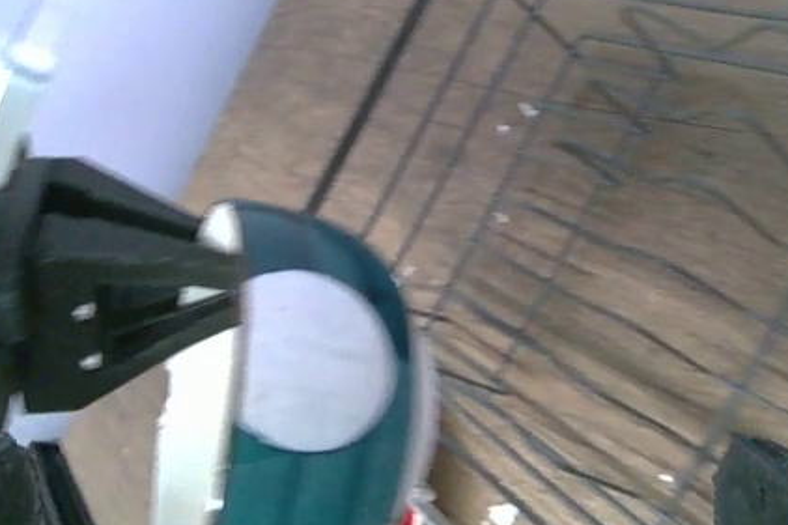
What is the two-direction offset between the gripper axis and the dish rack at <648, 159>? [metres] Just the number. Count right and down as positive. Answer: [0.144, 0.064]
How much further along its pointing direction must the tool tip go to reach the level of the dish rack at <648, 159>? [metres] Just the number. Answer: 0.288
